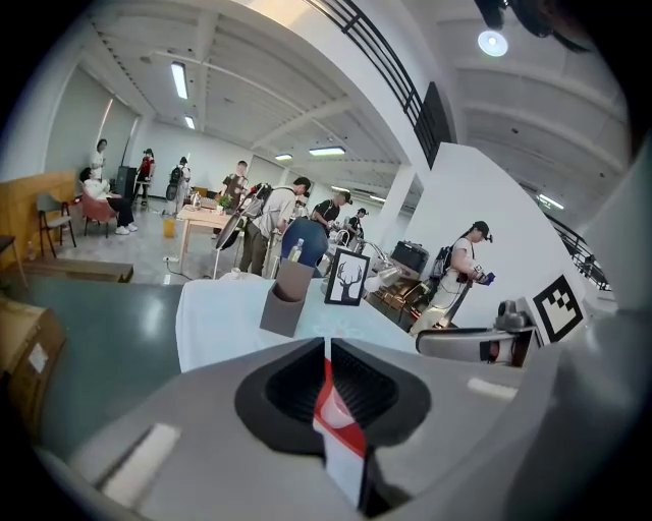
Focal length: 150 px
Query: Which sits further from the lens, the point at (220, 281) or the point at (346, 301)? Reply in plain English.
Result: The point at (346, 301) is more distant.
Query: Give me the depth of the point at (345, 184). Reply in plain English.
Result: 446 cm.
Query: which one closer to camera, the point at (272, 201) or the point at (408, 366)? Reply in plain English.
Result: Going with the point at (408, 366).
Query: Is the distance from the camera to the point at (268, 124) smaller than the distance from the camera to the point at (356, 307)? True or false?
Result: False
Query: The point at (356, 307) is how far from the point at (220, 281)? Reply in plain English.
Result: 47 cm
